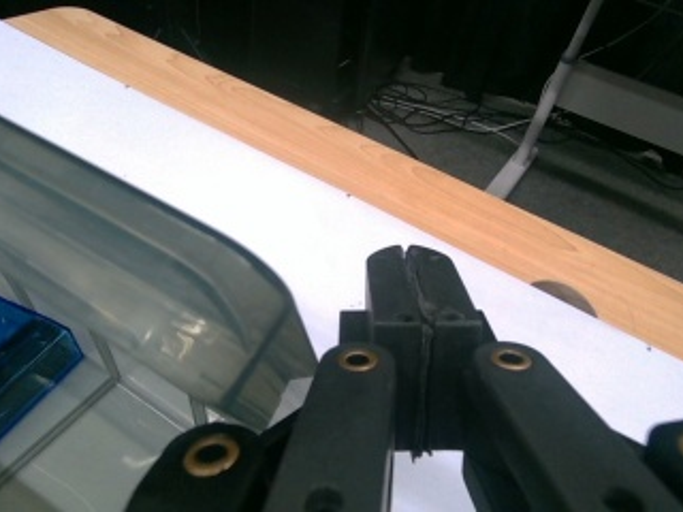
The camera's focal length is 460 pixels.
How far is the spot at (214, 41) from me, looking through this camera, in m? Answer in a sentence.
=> From the lens, the spot at (214, 41) is about 1.34 meters away.
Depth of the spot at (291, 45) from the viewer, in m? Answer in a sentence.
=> The camera is separated from the spot at (291, 45) by 1.38 meters.
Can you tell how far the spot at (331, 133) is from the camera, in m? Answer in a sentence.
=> Along the camera's viewing axis, the spot at (331, 133) is 0.39 meters out.
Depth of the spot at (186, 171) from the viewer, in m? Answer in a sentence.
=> The picture puts the spot at (186, 171) at a depth of 0.30 meters.
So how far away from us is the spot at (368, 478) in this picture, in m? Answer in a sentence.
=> The spot at (368, 478) appears at a camera distance of 0.05 meters.
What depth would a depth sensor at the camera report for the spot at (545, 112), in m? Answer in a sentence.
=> The distance between the lens and the spot at (545, 112) is 1.41 meters.
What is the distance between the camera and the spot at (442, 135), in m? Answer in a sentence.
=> The spot at (442, 135) appears at a camera distance of 1.69 meters.
